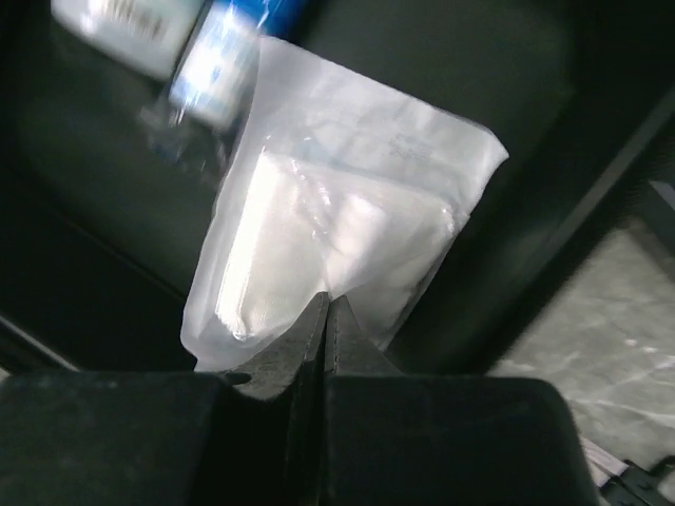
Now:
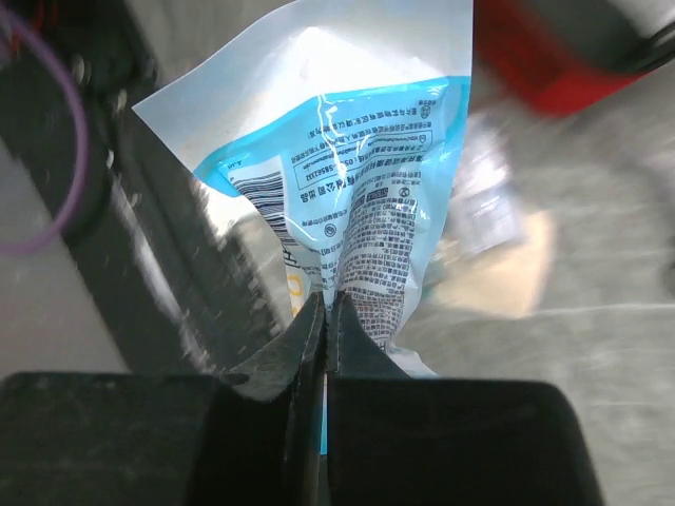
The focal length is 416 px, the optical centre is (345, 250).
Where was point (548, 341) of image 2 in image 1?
out of view
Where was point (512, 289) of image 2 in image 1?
out of view
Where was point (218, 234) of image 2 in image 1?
out of view
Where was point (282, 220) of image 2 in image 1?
moved
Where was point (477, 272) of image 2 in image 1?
out of view
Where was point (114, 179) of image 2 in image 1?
out of view
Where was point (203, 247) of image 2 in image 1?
out of view
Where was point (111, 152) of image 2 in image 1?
out of view
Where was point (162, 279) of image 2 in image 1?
out of view
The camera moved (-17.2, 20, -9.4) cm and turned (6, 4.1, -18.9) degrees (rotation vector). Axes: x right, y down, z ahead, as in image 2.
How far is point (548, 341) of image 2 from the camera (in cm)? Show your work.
In image 1: out of view, so can't triangulate
Depth ≈ 31.5 cm
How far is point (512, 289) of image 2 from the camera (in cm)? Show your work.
In image 1: out of view, so can't triangulate
Depth ≈ 30.4 cm
